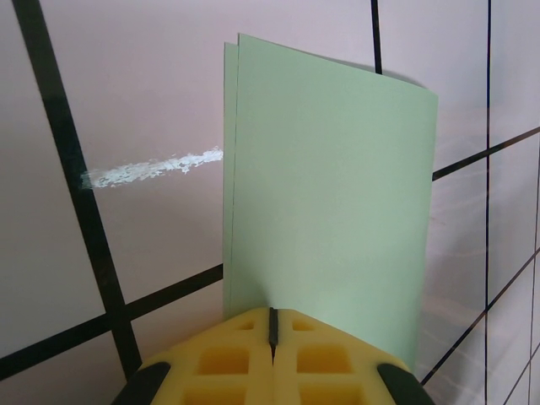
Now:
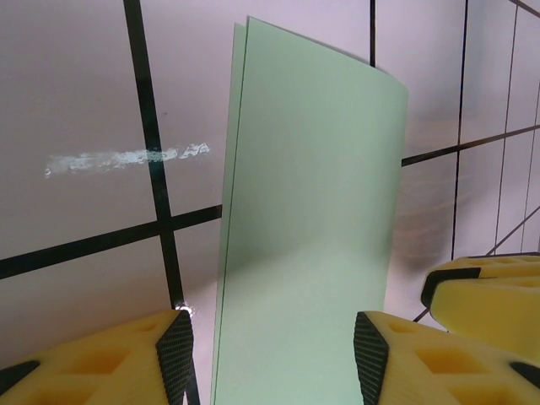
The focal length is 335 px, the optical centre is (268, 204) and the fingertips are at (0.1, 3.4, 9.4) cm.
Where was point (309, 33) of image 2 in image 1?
[310, 48]
